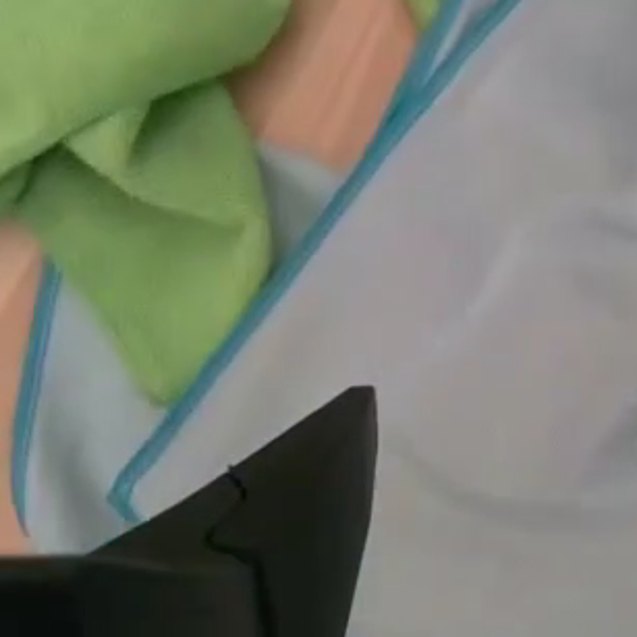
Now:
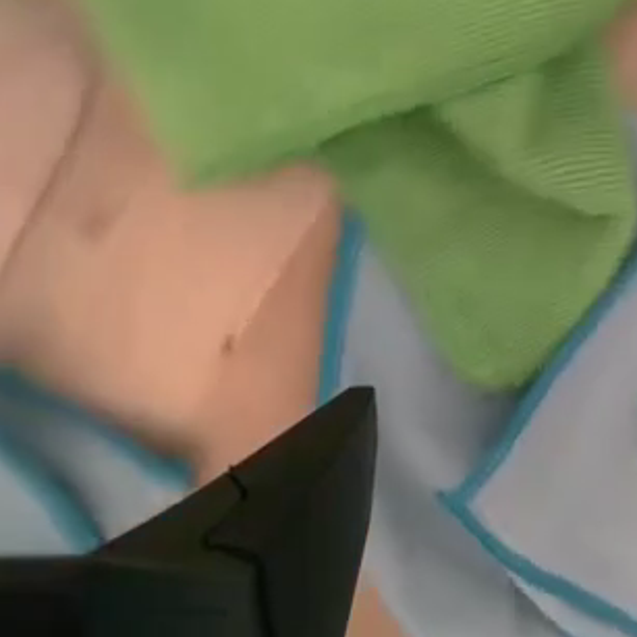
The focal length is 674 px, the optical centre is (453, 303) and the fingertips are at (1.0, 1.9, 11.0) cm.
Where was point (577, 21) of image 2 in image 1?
[178, 62]
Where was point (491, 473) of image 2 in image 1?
[143, 473]
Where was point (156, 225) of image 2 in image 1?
out of view
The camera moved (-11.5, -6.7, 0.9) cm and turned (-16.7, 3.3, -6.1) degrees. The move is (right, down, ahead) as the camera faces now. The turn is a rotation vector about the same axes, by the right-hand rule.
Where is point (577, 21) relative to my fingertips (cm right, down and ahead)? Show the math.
Match in image 1: (178, 62)
Lens distortion: small
Corrected for the turn = (178, 62) rotated by (16.7, -3.3, 6.1) degrees = (122, -244)
Shift in x = 122 - 577 = -455 px
Pixels from centre = 122 - 453 = -331 px
Depth = (focal length * move right - pixels from centre * move ahead) / shift = (674 * (-11.5) - (-331) * 0.9) / (-455) = (-7751 - (-297.9)) / (-455) = -7453.1 / (-455) = 16.4 cm
Right of the camera = (x - centre x) * depth / focal length = (577 - 453) * 16.4 / 674 = 3.0 cm
Down from the camera = (y - centre y) * depth / focal length = (21 - 303) * 16.4 / 674 = -6.9 cm
Offset = (right, down, depth) - fingertips = (3.0, -6.9, 16.4) - (1.0, 1.9, 11.0) = (2.0, -8.8, 5.4) cm
Would closing now pinch that exact spot? no
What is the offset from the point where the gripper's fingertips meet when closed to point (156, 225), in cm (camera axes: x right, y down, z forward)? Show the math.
Match in image 1: out of view, so can't triangulate
Depth ≈ 19.3 cm
Right of the camera = (x - centre x) * depth / focal length = (156 - 453) * 19.3 / 674 = -8.5 cm
Down from the camera = (y - centre y) * depth / focal length = (225 - 303) * 19.3 / 674 = -2.2 cm
Offset = (right, down, depth) - fingertips = (-8.5, -2.2, 19.3) - (1.0, 1.9, 11.0) = (-9.5, -4.1, 8.3) cm
Would closing now pinch that exact spot? no
